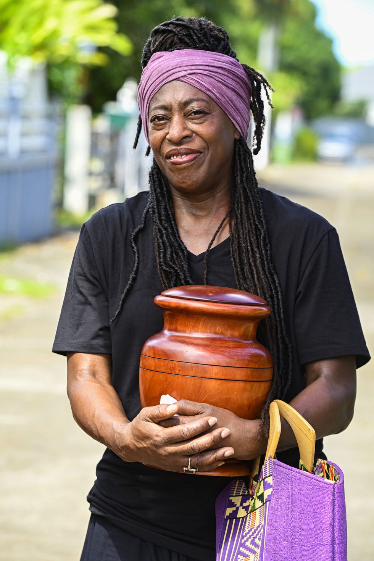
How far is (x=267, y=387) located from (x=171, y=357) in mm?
226

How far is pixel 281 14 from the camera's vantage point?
36406 mm

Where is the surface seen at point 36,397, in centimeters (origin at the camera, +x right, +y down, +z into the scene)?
(-108, 84, 595)

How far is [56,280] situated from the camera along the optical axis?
32.0 feet

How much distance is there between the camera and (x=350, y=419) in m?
2.03

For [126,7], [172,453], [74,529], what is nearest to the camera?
[172,453]

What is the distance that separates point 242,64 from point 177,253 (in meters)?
0.53

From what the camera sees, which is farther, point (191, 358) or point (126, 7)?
point (126, 7)

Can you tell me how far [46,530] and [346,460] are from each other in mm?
1958

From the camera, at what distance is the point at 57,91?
1326cm

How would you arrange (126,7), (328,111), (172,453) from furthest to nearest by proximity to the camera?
(328,111) > (126,7) > (172,453)

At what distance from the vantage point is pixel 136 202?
220cm

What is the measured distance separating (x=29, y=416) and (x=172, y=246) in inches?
150

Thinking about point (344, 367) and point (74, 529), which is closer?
point (344, 367)

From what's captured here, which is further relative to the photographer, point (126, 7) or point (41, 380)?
point (126, 7)

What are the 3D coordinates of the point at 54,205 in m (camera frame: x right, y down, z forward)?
(-2.17, -1.23, 13.70)

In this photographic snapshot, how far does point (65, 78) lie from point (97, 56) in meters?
1.75

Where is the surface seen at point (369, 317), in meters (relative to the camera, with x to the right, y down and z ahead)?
(2.00, 0.41, 9.10)

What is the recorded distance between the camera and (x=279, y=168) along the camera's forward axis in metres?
35.6

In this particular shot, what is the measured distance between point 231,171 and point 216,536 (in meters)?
0.90

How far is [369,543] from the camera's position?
4176 millimetres

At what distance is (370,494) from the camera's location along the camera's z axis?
4.70 m

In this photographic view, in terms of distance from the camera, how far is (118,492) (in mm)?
2076
